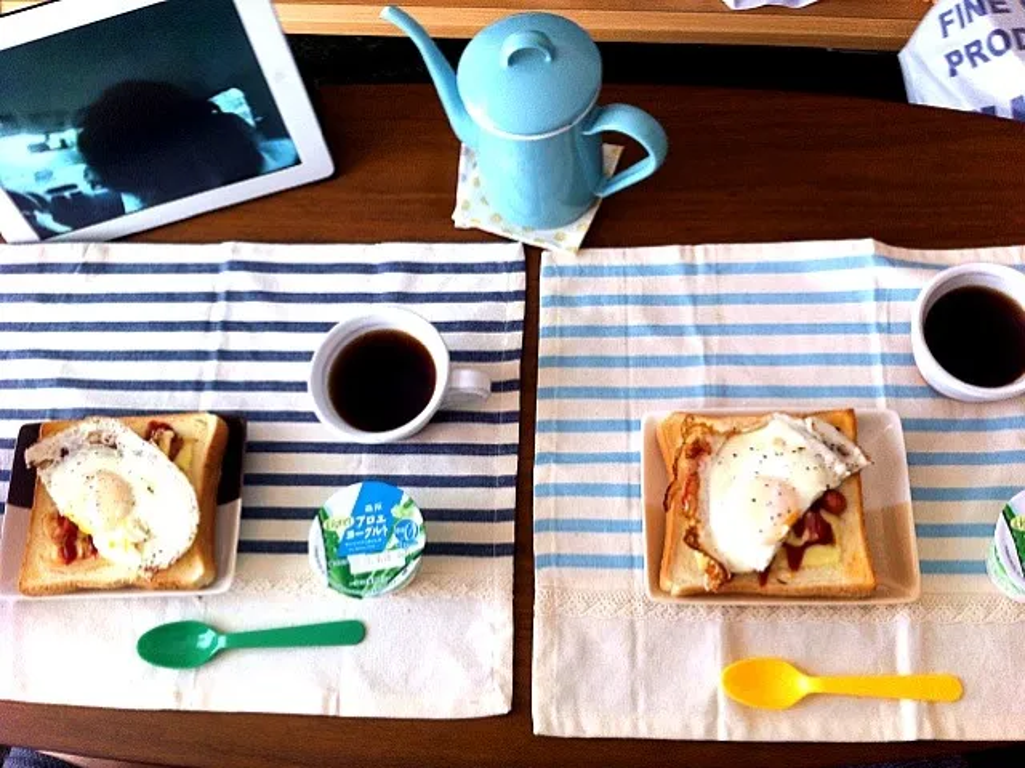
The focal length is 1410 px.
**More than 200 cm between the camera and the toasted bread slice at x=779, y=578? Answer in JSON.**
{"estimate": false}

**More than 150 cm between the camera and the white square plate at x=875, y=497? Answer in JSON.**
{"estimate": false}

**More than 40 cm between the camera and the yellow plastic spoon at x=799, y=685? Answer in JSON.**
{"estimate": true}

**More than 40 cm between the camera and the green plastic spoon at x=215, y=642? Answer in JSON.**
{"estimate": true}

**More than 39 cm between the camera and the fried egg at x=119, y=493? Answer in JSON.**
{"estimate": true}

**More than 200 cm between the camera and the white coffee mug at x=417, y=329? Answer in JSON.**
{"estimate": false}

